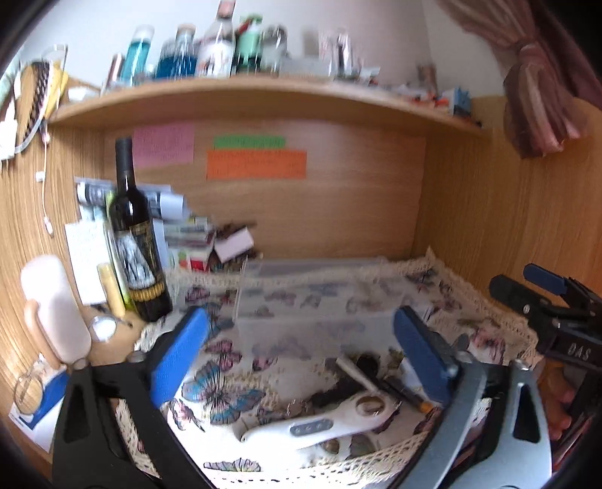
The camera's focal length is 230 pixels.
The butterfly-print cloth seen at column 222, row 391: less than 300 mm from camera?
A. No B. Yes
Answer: B
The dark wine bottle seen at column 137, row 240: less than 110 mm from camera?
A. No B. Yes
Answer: A
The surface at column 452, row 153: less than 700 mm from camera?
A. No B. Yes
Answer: B
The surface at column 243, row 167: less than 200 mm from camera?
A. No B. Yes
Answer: A
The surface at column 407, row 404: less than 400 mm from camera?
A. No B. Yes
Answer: B
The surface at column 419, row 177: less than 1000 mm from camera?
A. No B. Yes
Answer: B
